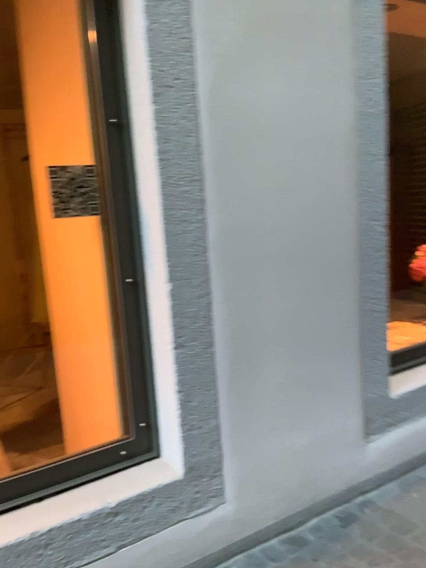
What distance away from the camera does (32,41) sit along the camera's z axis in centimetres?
442

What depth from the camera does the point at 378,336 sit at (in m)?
2.21

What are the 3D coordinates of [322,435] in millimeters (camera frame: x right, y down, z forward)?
(406, 561, 2089)

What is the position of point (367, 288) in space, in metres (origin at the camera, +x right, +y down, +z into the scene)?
(0.59, 0.02, 2.14)

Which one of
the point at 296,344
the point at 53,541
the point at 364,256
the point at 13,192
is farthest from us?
the point at 13,192

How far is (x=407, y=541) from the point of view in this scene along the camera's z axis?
1.93 meters

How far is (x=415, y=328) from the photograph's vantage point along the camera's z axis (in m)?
2.85

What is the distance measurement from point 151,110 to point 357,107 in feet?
2.67

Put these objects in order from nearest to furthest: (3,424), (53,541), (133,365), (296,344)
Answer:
(53,541) < (133,365) < (296,344) < (3,424)

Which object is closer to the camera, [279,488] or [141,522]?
[141,522]

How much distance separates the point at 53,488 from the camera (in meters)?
1.69

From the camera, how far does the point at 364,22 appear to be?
2.02m

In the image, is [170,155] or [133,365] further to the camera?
[133,365]

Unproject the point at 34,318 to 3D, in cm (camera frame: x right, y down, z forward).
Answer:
(-148, 28, 475)

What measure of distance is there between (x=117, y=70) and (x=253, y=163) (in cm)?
49

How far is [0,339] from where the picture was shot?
407 centimetres

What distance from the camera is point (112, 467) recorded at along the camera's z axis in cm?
179

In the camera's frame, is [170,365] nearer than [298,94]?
Yes

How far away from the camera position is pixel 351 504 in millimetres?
2172

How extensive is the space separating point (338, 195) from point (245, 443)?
3.03 feet

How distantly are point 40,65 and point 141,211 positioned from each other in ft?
10.9

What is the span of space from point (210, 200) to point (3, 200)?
3.31 metres

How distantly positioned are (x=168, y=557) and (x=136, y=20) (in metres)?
1.59
